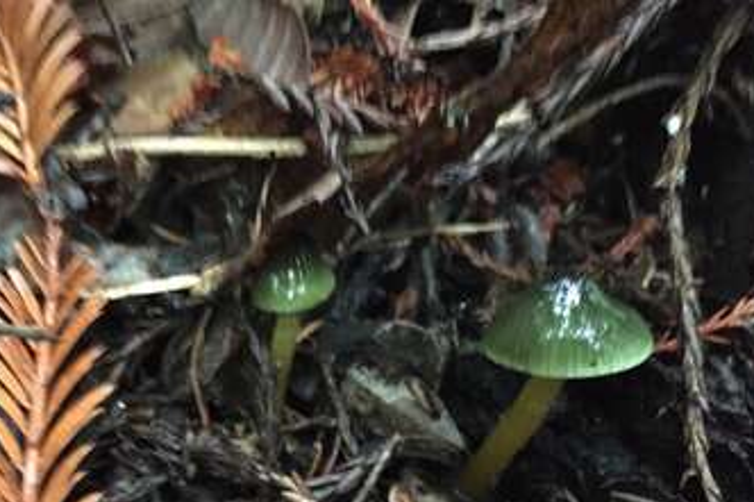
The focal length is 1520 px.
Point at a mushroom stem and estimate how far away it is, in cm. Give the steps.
Pixel: (509, 437)
Edges: (466, 494), (550, 378)
Apparent size = sqrt((550 - 466)**2 + (494 - 378)**2) = 143 px
True size ~ 1.7 cm
Depth = focal length * true size / apparent size = 1520 * 1.7 / 143 = 18.1 cm
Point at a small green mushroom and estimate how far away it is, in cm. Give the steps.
Pixel: (550, 360)
Edges: (459, 484), (602, 291)
Apparent size = sqrt((602 - 459)**2 + (484 - 291)**2) = 240 px
True size ~ 2.8 cm
Depth = focal length * true size / apparent size = 1520 * 2.8 / 240 = 17.7 cm
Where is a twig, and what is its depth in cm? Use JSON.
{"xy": [689, 285], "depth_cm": 18.0}
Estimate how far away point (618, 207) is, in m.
0.201
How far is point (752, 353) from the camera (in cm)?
18.9
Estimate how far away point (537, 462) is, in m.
0.190
